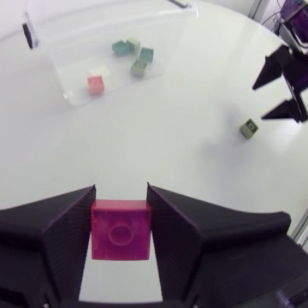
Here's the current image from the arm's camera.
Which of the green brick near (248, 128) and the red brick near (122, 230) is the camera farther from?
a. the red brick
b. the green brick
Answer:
b. the green brick
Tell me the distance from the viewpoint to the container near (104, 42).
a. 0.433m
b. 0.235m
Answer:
b. 0.235m
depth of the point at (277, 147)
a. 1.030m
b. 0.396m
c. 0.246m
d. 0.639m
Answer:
b. 0.396m
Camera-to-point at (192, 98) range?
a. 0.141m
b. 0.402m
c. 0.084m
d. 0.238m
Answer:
b. 0.402m
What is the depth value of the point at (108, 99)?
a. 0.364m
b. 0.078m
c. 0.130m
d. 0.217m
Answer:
a. 0.364m
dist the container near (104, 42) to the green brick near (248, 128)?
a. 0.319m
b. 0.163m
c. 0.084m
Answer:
a. 0.319m
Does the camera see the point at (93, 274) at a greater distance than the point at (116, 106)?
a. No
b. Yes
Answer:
a. No
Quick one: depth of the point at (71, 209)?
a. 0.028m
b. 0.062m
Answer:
b. 0.062m
